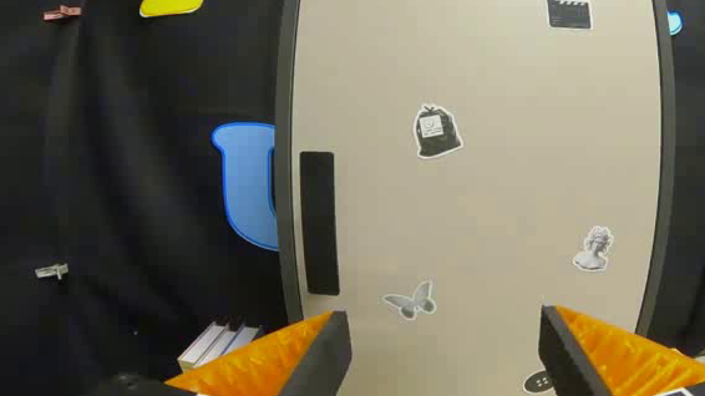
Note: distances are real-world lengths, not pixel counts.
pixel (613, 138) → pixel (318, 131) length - 283 millimeters
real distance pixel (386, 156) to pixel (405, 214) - 65 millimeters
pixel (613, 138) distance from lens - 323 millimeters
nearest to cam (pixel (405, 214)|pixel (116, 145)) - pixel (405, 214)
